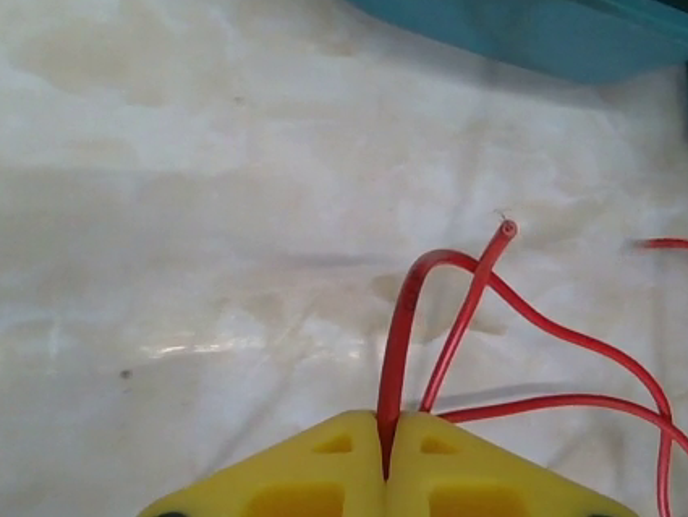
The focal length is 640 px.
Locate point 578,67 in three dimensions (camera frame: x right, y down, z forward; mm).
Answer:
(71, -58, 186)

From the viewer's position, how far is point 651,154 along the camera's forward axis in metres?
0.227

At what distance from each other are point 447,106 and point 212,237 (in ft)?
0.272

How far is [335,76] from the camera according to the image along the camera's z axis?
0.590 ft

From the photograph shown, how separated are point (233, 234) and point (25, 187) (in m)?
0.049

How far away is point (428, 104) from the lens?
0.191 metres

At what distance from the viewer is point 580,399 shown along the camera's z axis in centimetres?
20.1

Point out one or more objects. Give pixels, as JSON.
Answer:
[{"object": "red strand", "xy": [471, 308]}]

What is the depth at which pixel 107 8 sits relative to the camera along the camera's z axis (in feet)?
0.515

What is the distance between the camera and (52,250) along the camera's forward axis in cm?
14.9

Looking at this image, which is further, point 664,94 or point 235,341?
point 664,94

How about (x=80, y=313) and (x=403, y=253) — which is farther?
(x=403, y=253)

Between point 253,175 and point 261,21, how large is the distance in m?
0.043

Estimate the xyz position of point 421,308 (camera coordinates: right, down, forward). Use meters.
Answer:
(0.023, 0.014, 0.185)

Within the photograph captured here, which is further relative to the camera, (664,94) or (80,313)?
(664,94)

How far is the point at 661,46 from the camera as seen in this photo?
6.15 inches

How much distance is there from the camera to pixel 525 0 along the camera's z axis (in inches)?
5.61

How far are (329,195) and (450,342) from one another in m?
0.055
